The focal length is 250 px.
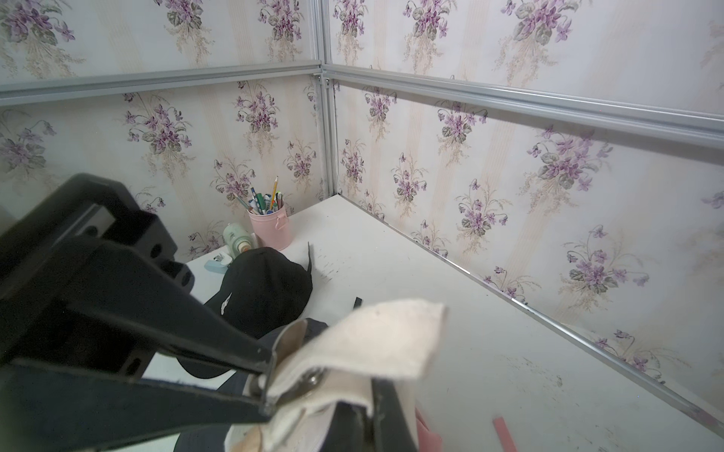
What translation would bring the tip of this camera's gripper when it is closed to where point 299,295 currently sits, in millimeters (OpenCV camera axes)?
(-138, 89, 443)

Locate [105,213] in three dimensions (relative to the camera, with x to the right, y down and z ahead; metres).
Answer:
(-0.102, -0.004, 0.099)

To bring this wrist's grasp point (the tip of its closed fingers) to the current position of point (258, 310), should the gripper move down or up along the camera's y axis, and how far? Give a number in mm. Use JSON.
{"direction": "down", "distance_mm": 99}

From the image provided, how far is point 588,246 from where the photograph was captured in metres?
0.47

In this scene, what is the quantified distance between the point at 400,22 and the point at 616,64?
15.89 inches

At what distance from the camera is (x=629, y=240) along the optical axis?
429mm

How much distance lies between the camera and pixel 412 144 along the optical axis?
26.36 inches

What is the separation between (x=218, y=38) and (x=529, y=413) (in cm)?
92.4

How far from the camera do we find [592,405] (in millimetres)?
417

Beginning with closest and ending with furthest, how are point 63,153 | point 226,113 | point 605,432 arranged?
1. point 605,432
2. point 63,153
3. point 226,113

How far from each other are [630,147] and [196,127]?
0.86 meters

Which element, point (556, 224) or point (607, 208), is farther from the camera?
point (556, 224)

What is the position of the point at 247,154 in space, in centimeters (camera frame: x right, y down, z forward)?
(-33.8, -18.9, 73.2)

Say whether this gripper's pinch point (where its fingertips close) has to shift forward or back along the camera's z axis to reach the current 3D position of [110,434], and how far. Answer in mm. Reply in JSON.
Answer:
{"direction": "back", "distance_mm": 28}

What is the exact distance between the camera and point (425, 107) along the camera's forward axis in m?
0.61

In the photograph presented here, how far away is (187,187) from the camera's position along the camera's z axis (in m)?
0.66

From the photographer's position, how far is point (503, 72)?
1.534ft

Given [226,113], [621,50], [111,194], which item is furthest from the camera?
[226,113]

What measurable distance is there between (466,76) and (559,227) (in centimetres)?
33.6

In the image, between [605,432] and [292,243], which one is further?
[292,243]

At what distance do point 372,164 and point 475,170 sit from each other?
324mm

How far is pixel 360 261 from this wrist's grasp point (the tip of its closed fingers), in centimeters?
57.9

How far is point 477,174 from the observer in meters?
0.57

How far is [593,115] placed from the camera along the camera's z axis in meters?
0.37

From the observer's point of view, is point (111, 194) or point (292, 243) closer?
point (111, 194)

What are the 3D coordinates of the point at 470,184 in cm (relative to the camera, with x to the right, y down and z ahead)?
(25.0, -8.9, 59.5)
